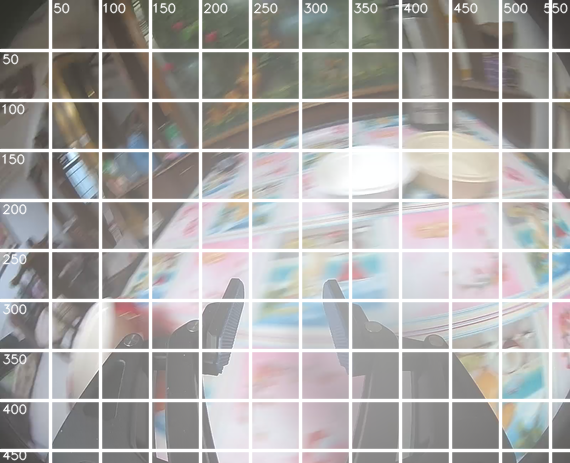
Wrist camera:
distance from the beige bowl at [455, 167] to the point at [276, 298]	30.3 cm
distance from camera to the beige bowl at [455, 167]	23.5 cm
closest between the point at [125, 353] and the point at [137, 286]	the point at [125, 353]
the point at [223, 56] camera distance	95.7 cm
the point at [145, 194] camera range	151.3 cm
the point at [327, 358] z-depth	14.4 cm
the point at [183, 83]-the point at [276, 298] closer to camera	the point at [276, 298]
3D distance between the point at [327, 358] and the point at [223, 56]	145.5 cm
